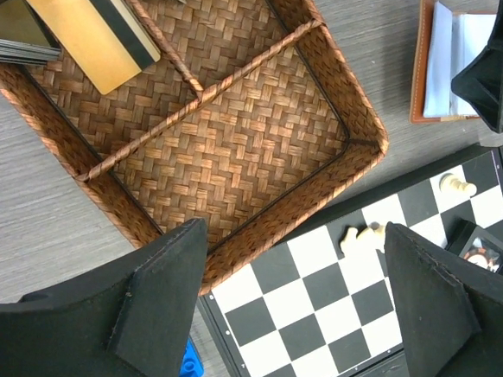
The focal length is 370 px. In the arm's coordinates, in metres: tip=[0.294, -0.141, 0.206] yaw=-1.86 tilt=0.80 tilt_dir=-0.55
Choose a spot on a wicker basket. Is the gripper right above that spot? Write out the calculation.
Wicker basket: at (232, 137)
Where the gripper would land: (241, 177)
Gap right in the image ≈ -0.007 m
Gap up in the image ≈ 0.034 m
Image right, in the arm's axes = (cos(yaw), sin(yaw)) = (cos(-1.86), sin(-1.86)) = (-0.285, -0.958)
Image up, in the arm's axes = (-sin(yaw), cos(yaw)) = (0.958, -0.285)
Move = gap right × image right + gap up × image up = -0.007 × (-0.285, -0.958) + 0.034 × (0.958, -0.285) = (0.035, -0.003) m
Goal = tip + move = (0.294, -0.141) + (0.035, -0.003) = (0.329, -0.144) m
Distance to move = √(0.035² + (-0.003)²) = 0.035 m
Lined up (within 0.02 m)? 0.035 ≥ 0.02, so no
